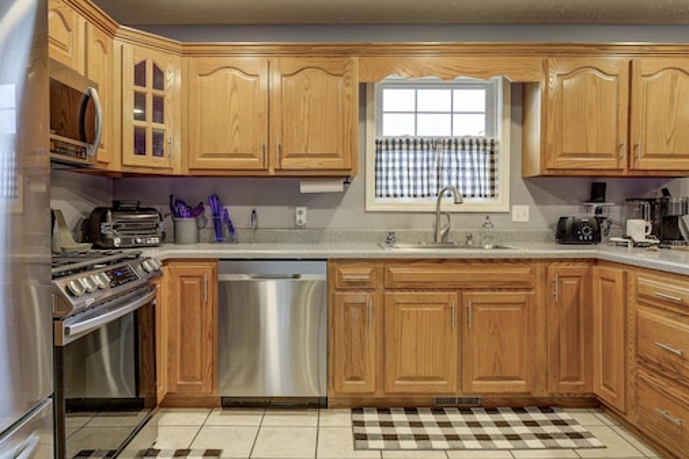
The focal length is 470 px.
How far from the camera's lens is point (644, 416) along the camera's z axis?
2.21 m

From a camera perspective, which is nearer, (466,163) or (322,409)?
(322,409)

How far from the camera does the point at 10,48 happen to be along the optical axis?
40.7 inches

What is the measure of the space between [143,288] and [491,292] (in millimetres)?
1801

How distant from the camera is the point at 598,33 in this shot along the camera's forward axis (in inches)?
128

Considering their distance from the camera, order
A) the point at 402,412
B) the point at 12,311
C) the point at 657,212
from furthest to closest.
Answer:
the point at 657,212 > the point at 402,412 > the point at 12,311

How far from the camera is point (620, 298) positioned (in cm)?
241

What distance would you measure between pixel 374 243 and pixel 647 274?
5.12 ft

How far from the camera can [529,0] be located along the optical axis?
2.88 m

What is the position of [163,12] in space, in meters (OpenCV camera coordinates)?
(-1.16, -1.39, 3.00)

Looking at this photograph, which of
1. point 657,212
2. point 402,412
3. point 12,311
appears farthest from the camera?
point 657,212

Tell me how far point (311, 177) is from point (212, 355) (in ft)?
4.11

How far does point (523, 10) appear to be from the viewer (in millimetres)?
3002

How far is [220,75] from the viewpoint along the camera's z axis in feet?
9.40

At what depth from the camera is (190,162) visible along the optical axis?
9.47 ft

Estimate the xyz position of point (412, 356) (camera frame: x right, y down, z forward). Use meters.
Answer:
(0.38, 0.70, 2.63)

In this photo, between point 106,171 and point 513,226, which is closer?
point 106,171

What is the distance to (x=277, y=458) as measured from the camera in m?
2.13

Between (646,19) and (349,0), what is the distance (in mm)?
1993

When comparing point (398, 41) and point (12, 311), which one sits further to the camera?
point (398, 41)

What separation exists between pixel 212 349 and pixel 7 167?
1.76 m

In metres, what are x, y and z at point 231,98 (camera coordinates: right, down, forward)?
(-0.69, -0.80, 2.87)

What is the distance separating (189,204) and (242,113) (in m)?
0.76
